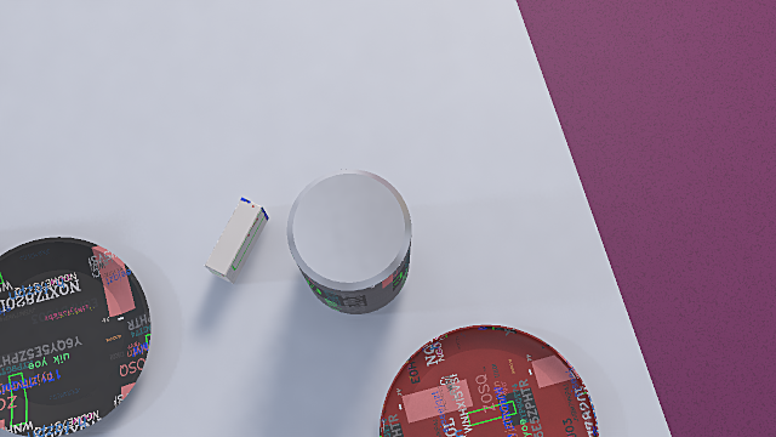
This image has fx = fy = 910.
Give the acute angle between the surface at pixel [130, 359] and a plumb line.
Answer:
59 degrees
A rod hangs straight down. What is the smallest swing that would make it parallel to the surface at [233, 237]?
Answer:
90 degrees
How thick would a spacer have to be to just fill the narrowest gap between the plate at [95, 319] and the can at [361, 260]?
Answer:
4.3 inches
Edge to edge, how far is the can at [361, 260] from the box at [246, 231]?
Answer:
1.3 inches
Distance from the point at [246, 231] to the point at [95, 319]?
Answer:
4.9 inches
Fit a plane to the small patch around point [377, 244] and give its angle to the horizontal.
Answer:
0 degrees
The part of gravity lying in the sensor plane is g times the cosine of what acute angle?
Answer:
76 degrees
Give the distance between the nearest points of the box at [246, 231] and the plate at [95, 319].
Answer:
1.8 inches
